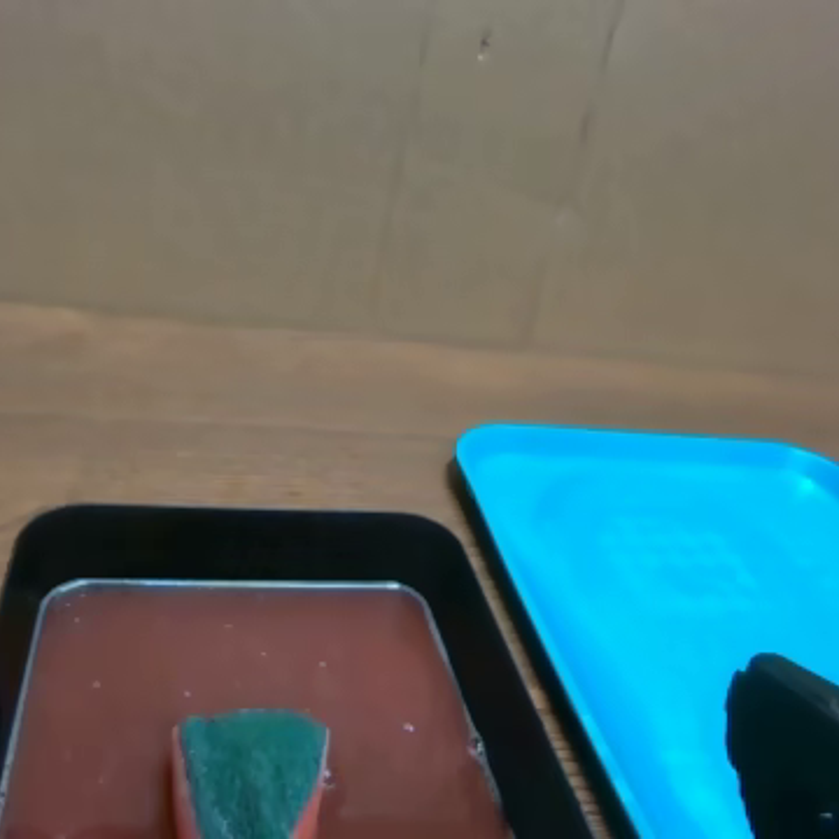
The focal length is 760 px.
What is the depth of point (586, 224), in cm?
62.8
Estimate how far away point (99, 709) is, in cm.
27.8
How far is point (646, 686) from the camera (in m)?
0.342
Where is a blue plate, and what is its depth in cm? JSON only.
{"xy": [702, 551], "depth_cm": 44.3}
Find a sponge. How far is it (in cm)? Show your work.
Location: (248, 753)
Endpoints: (173, 774), (322, 774)
Apparent size = 322 - 173 = 149 px
Actual size ≈ 4.8 cm
Distance = focal length * actual size / apparent size = 760 * 4.8 / 149 = 24.5 cm
